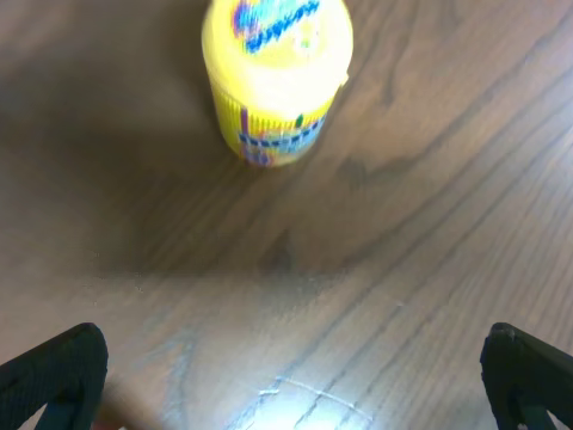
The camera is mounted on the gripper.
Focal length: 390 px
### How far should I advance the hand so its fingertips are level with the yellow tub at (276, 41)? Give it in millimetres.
77

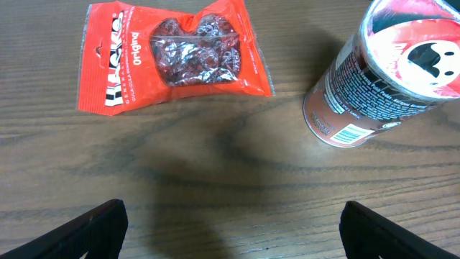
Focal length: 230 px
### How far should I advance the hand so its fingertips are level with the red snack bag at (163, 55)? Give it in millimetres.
129

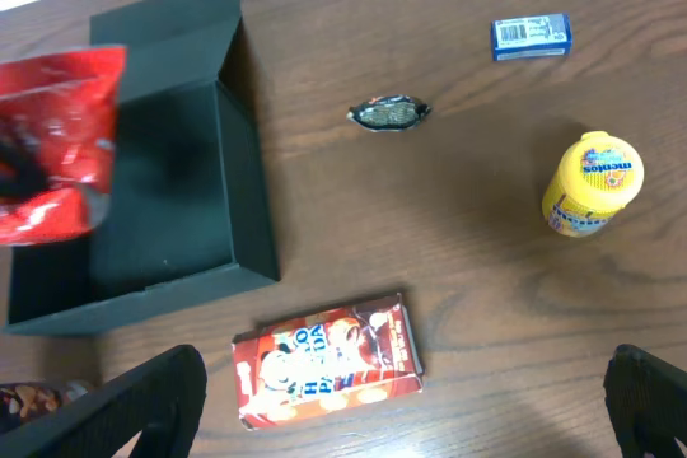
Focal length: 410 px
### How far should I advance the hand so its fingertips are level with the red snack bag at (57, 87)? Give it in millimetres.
207

